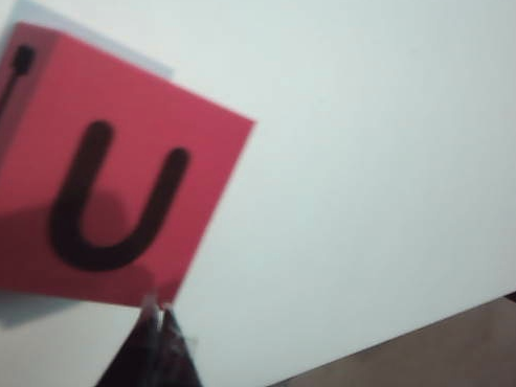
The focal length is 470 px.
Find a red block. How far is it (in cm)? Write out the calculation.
Position in the image: (90, 175)
Opposite edges: (38, 292), (137, 68)
Span in pixels = √((137 − 38)² + (292 − 68)²) = 245 px
Physical span ≈ 5.0 cm
Depth = focal length × physical span / span in pixels = 470 × 5.0 / 245 = 9.6 cm
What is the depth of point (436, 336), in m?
1.034
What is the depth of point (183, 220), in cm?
11.3
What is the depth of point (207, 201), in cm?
11.5
